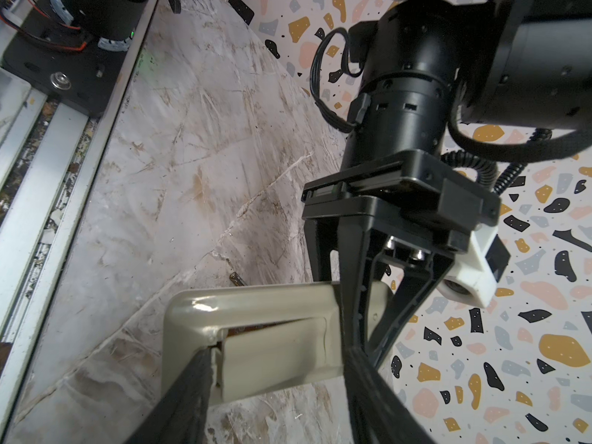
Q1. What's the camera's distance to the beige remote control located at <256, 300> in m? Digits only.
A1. 0.119

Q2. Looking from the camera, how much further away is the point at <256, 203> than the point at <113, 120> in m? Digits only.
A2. 0.144

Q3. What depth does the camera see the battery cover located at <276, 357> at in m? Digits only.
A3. 0.119

